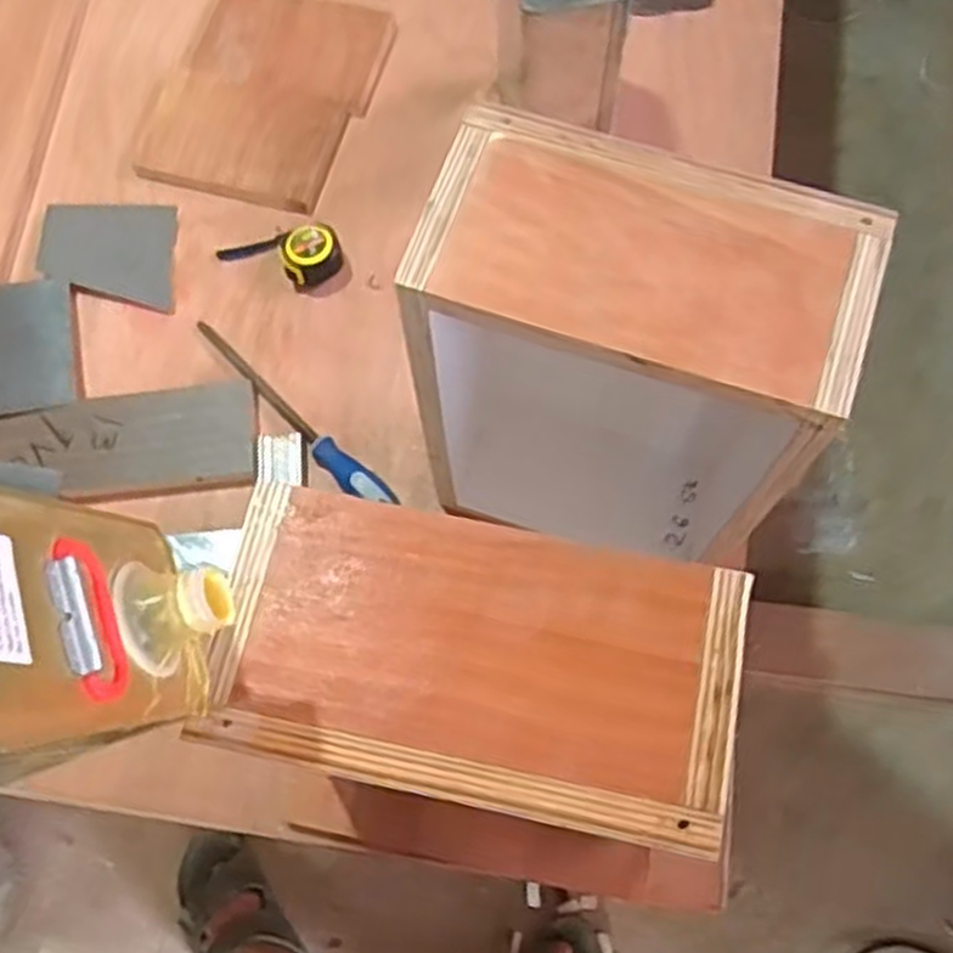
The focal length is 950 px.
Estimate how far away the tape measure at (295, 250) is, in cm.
101.7
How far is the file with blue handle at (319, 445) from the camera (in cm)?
96.6
